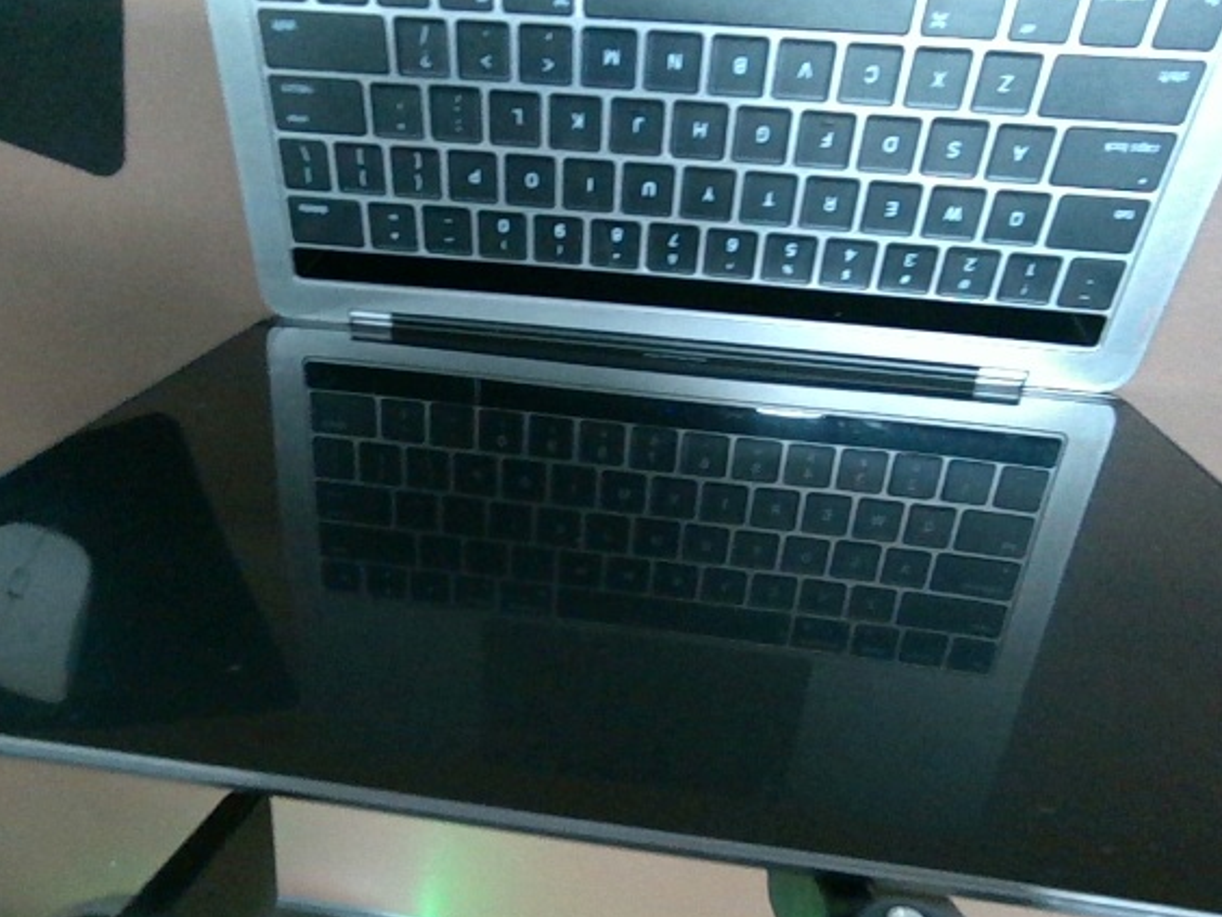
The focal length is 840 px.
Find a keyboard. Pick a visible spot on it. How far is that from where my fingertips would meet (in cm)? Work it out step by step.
Where the fingertips would meet: pixel (526, 805), depth ≈ 16.4 cm
Keyboard: pixel (681, 146), depth ≈ 25.6 cm
Ahead = object depth - fingertip depth = 25.6 - 16.4 = 9.2 cm
Right of the fingertips ≈ 4.2 cm
Down from the fingertips ≈ -16.7 cm
Total distance = √(ahead² + right² + down²) = √(9.2² + 4.2² + (-16.7)²) = 19.5 cm
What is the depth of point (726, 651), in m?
0.158
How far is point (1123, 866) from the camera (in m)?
0.114
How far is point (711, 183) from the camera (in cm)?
26.1
